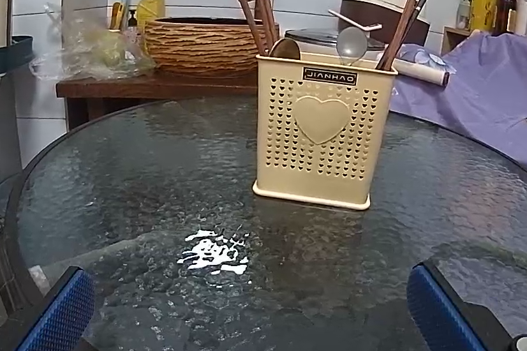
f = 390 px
To push the woven basket at x=183, y=46 off the farther of the photo's left and right edges, which side of it do I poke, right or left?
Answer:
left
In a selfie-style mirrored version of this photo, is the woven basket at x=183, y=46 on the right side?
Answer:
yes
